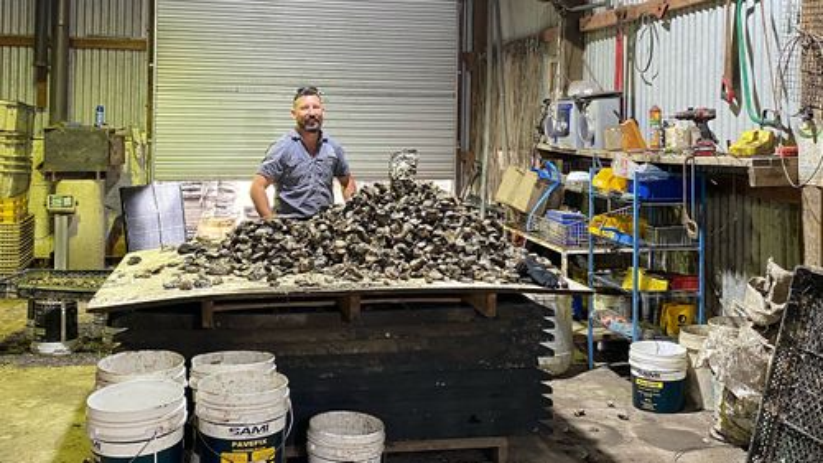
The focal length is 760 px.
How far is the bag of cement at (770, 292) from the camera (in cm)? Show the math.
Endpoints: (777, 263), (755, 324)
Actual size ≈ 33.7 cm
Size in the image = √((777 − 755)² + (324 − 263)²) = 65 px
Depth = focal length × actual size / size in the image = 760 × 33.7 / 65 = 394.0 cm
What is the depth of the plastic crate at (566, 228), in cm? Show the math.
Endpoints: (545, 217), (585, 217)
Actual size ≈ 30.8 cm
Size in the image = 585 − 545 = 40 px
Depth = focal length × actual size / size in the image = 760 × 30.8 / 40 = 585.2 cm
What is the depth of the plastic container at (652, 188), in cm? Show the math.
Endpoints: (628, 190), (682, 187)
Actual size ≈ 36.2 cm
Size in the image = √((682 − 628)² + (190 − 187)²) = 54 px
Depth = focal length × actual size / size in the image = 760 × 36.2 / 54 = 509.5 cm
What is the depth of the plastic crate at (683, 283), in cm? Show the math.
Endpoints: (669, 282), (698, 283)
Actual size ≈ 19.5 cm
Size in the image = √((698 − 669)² + (283 − 282)²) = 29 px
Depth = focal length × actual size / size in the image = 760 × 19.5 / 29 = 511.0 cm
